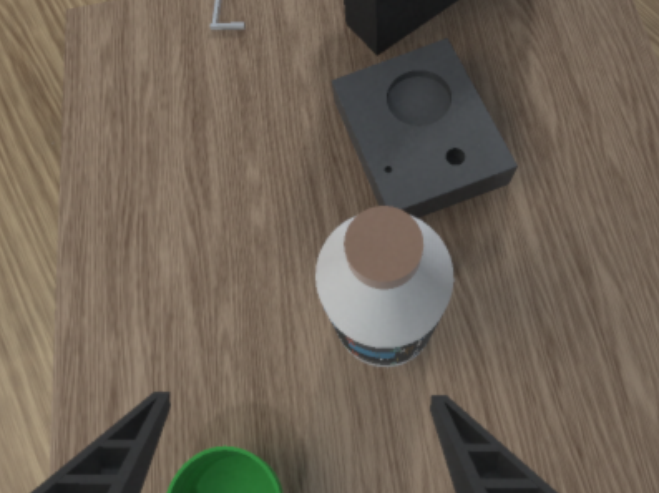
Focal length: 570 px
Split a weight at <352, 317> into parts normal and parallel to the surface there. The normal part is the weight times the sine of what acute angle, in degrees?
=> 31°
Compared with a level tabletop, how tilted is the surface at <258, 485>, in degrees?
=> 0°
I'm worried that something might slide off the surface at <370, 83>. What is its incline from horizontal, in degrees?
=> 0°
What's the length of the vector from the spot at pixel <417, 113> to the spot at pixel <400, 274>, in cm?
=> 20 centimeters
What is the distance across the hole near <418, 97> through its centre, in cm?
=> 4 centimeters
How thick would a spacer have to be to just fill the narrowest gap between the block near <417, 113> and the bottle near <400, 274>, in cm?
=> 3 centimeters
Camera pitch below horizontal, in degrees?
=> 72°
